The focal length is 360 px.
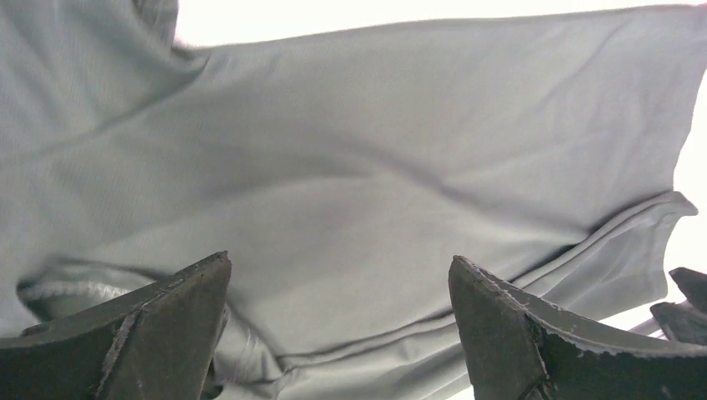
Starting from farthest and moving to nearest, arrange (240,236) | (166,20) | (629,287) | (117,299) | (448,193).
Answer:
1. (629,287)
2. (448,193)
3. (240,236)
4. (166,20)
5. (117,299)

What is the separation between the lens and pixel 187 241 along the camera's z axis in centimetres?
17.3

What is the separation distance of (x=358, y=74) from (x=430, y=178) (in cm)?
7.7

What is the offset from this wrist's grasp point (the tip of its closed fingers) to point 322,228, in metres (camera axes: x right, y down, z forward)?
(-0.013, -0.010, 0.052)

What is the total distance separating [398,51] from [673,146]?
0.940 ft

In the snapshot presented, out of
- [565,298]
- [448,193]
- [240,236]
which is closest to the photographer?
[240,236]

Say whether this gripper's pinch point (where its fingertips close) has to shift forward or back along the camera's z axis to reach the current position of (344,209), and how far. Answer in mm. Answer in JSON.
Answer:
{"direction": "forward", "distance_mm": 53}

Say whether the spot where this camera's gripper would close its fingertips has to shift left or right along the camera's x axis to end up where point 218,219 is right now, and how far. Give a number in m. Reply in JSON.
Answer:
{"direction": "left", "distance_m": 0.061}

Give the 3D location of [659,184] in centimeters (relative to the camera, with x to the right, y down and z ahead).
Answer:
(27.5, -1.7, 32.4)

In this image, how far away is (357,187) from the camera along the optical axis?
0.652 feet

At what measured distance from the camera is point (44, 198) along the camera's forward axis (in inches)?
5.65

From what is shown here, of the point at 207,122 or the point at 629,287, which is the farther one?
the point at 629,287

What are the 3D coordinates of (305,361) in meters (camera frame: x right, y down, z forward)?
(-0.035, 0.102, 0.231)

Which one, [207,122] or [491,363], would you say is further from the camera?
[207,122]

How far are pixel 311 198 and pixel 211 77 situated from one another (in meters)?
0.074

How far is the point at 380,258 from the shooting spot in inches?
8.85

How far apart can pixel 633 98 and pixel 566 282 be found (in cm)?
16.0

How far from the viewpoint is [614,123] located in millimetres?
266

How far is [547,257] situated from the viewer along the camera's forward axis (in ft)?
0.972

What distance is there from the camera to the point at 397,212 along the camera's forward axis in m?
0.217

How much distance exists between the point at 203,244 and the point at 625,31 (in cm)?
29.4

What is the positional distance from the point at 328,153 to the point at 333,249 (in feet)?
0.188

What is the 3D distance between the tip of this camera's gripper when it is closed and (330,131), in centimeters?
6.9

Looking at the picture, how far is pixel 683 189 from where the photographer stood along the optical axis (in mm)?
344

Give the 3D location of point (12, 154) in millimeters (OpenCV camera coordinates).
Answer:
(-132, -18, 135)

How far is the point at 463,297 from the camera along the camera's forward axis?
12.9cm

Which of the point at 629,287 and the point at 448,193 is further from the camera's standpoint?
the point at 629,287
